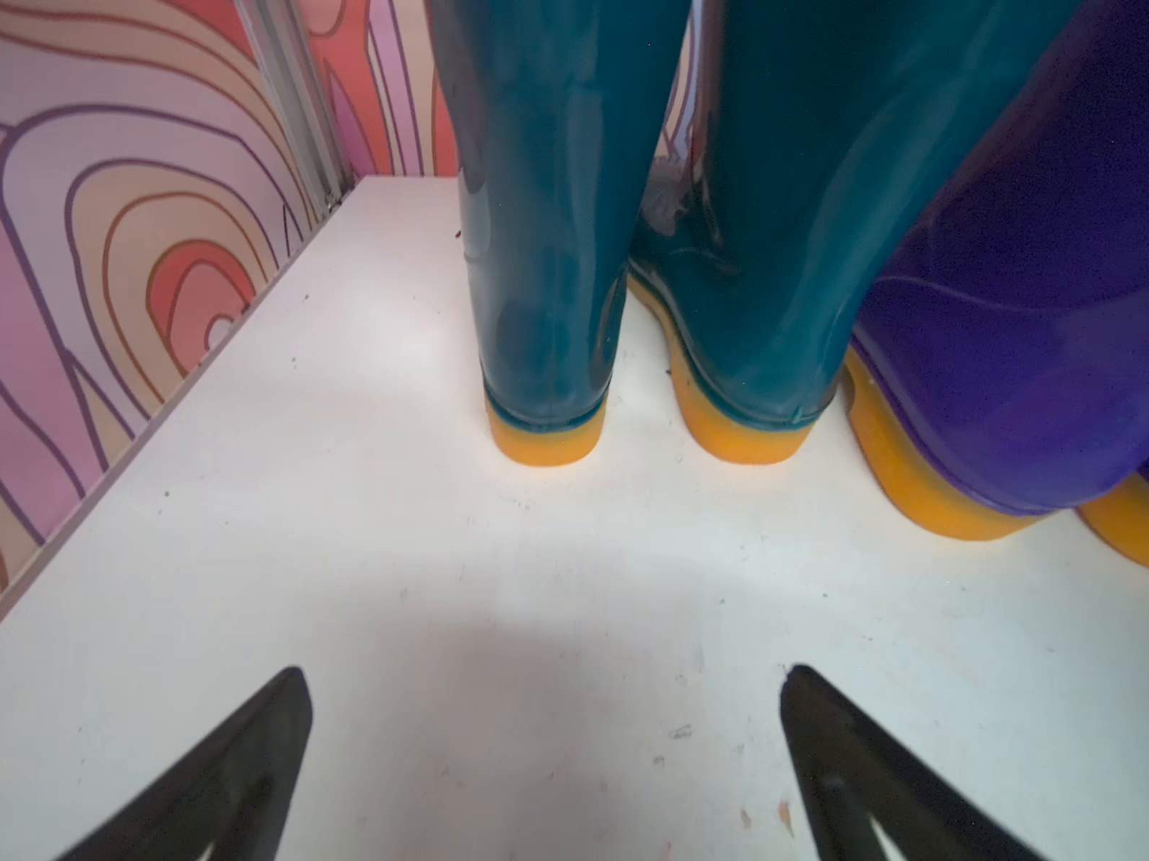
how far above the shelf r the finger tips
The tips are 83 mm up.

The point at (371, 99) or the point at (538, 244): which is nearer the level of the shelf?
The point at (371, 99) is lower.

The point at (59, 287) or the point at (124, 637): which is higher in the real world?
It's the point at (59, 287).

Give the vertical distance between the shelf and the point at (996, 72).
It's 151 mm up.

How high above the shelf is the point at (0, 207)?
Its height is 84 mm.

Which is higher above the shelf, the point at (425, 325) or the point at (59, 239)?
It's the point at (59, 239).

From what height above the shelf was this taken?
It's 188 mm up.

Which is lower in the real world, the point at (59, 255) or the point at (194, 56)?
The point at (59, 255) is lower.

